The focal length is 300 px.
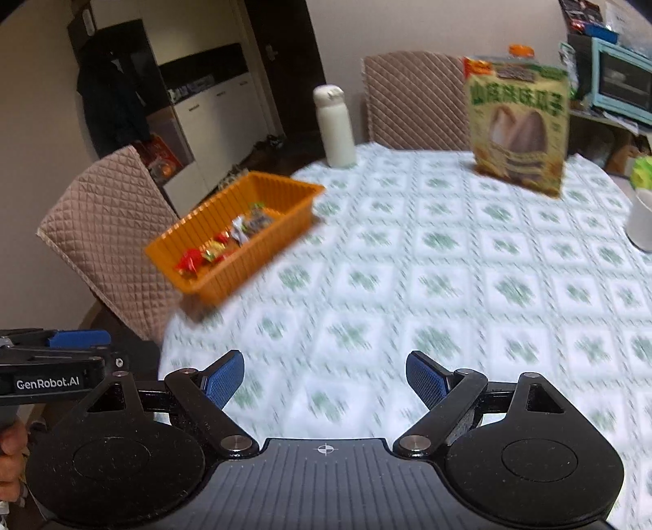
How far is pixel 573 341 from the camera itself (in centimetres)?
26.1

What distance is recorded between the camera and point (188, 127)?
193.3cm

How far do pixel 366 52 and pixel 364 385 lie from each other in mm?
1401

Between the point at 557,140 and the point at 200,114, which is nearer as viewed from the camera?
the point at 557,140

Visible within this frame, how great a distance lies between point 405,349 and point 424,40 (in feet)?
4.374

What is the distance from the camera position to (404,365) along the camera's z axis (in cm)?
30.5

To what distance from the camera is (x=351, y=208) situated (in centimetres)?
52.6

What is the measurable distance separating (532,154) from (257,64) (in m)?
3.106

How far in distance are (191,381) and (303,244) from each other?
0.409 meters

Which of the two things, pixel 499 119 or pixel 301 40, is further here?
pixel 301 40

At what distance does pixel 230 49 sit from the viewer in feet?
7.191

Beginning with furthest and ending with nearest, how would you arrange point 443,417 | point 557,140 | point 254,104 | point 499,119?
point 254,104, point 499,119, point 557,140, point 443,417

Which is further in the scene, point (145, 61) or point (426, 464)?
point (145, 61)

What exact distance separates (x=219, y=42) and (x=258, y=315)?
2877 millimetres

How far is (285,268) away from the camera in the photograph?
0.449 metres

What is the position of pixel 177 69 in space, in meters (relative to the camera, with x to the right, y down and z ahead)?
(-1.167, -1.671, 1.755)

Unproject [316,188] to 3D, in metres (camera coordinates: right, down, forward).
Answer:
(-0.015, -0.150, 0.473)

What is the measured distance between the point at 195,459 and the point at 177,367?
0.366 metres

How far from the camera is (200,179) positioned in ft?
7.115

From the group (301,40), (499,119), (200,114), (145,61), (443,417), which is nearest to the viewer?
(443,417)

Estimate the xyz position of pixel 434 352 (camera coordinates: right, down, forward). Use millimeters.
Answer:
(117, 75, 306)

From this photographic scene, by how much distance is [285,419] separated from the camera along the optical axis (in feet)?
0.943

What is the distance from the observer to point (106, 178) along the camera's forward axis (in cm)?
71.5
